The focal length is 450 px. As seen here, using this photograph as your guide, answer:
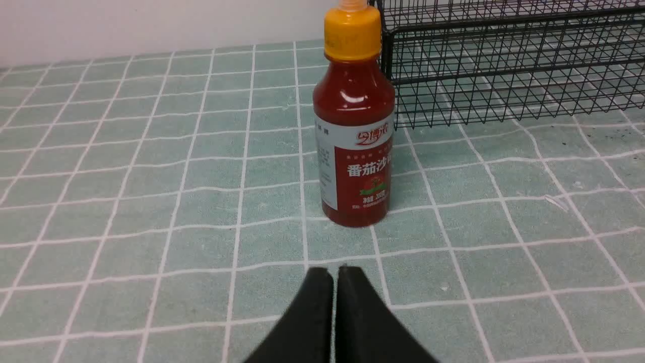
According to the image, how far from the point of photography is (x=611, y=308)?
0.856 ft

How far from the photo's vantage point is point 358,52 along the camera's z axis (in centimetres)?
24.2

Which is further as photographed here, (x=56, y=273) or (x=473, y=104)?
(x=473, y=104)

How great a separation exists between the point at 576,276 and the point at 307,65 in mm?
343

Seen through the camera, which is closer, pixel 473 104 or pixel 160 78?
pixel 473 104

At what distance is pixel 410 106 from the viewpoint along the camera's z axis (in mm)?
432

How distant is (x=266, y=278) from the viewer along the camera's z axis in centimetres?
28.9

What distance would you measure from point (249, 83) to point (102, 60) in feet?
0.648

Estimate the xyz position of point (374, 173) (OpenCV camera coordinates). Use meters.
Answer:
(0.031, -0.009, 0.286)

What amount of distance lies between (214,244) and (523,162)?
0.244 m

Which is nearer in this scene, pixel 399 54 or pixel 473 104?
pixel 473 104

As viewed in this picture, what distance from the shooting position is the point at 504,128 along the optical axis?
0.396 meters

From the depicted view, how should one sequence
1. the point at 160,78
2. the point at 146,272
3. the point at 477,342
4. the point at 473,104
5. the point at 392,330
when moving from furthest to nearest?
the point at 160,78 > the point at 473,104 > the point at 146,272 > the point at 477,342 > the point at 392,330

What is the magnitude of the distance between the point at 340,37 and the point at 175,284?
18.2 cm

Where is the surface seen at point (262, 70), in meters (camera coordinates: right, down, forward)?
(-0.068, -0.128, 0.502)

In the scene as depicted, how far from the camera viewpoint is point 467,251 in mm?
296

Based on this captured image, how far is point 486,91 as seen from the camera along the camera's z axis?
44.5 centimetres

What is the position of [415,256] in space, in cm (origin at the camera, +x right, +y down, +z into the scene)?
(5.9, 4.5, 29.6)

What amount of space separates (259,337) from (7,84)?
45.3 centimetres

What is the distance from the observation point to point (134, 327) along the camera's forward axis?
0.879 feet

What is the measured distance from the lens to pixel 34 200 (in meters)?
0.359

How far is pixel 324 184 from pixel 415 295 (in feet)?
0.300

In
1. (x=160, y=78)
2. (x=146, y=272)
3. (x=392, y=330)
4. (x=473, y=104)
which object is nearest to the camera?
(x=392, y=330)
